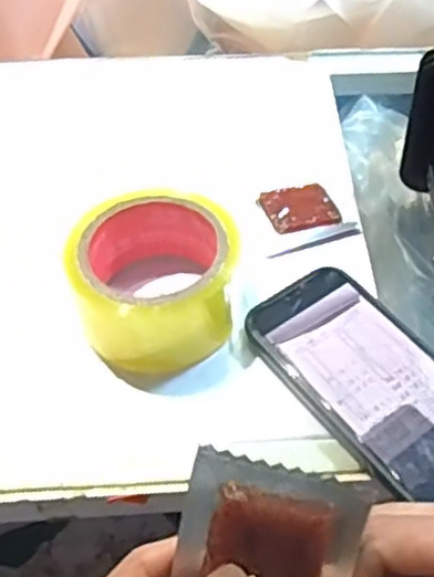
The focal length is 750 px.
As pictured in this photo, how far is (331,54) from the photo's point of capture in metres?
0.650

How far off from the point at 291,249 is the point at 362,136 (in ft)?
0.513

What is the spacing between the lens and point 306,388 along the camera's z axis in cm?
42.1

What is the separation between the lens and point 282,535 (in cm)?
25.3

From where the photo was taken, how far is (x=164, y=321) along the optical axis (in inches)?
16.84

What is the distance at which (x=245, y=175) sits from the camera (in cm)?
55.9

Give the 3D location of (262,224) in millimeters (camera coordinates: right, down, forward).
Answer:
(32, -44, 513)

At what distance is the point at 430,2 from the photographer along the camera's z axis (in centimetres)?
76.2

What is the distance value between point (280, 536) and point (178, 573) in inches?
1.60

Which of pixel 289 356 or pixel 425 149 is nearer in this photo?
pixel 289 356

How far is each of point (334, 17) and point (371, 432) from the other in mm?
557

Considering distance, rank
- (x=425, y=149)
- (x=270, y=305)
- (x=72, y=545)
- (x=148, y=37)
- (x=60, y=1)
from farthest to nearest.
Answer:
1. (x=148, y=37)
2. (x=60, y=1)
3. (x=72, y=545)
4. (x=425, y=149)
5. (x=270, y=305)

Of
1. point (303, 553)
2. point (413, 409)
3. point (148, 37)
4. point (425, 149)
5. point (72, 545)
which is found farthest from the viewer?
point (148, 37)

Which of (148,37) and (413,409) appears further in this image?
(148,37)

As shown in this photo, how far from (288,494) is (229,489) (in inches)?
0.77

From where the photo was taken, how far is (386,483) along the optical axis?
38.6cm

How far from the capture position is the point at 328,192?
530 mm

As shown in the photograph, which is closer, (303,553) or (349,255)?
(303,553)

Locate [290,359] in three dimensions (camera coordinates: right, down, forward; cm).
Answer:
(4.2, 4.0, 43.3)

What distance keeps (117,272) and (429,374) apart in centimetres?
20.1

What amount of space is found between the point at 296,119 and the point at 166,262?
0.632ft

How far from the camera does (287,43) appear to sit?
0.823 metres

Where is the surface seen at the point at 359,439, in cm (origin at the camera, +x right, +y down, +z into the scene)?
(7.5, 7.9, 39.8)
